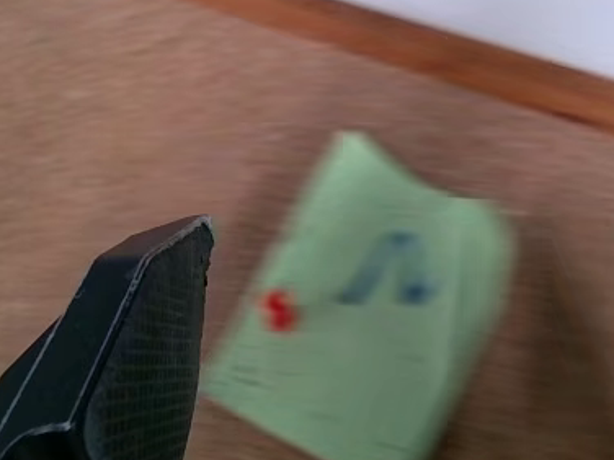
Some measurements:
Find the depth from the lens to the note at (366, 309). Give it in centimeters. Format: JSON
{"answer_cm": 14.9}
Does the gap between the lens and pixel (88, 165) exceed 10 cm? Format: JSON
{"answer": true}
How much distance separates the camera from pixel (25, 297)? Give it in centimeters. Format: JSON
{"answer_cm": 16.0}
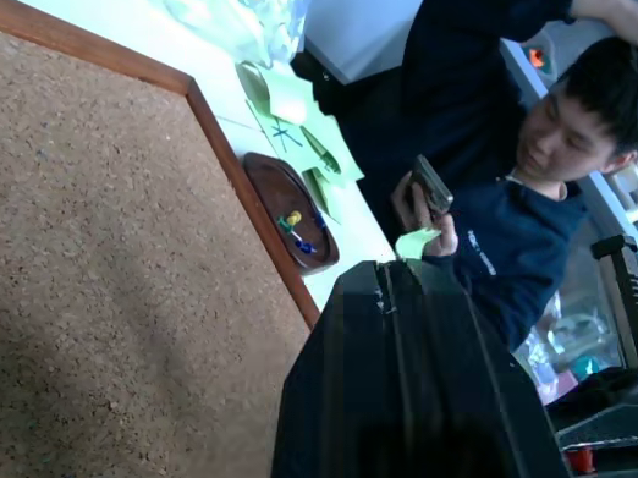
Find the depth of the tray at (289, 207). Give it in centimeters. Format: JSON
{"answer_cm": 35.0}
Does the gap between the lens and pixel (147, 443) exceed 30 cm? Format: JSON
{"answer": false}
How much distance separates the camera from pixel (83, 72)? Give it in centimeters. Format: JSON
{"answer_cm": 21.5}
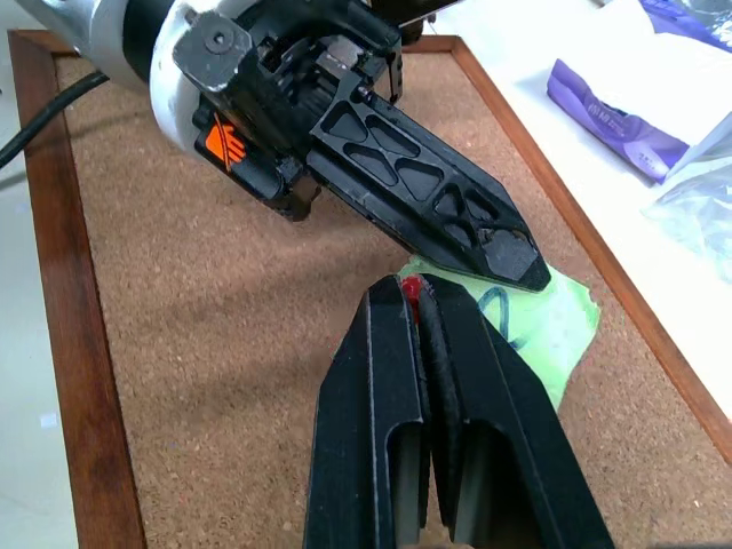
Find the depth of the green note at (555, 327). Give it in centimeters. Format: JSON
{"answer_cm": 13.4}
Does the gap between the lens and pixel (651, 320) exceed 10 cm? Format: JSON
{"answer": true}
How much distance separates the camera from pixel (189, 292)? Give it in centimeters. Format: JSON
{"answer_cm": 18.5}
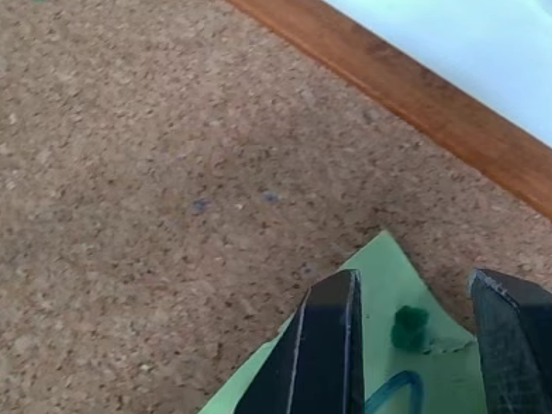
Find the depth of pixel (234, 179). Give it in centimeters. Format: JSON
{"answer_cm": 13.7}
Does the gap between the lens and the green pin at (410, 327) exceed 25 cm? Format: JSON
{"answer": false}
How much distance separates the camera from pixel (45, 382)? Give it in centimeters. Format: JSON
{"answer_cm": 10.9}
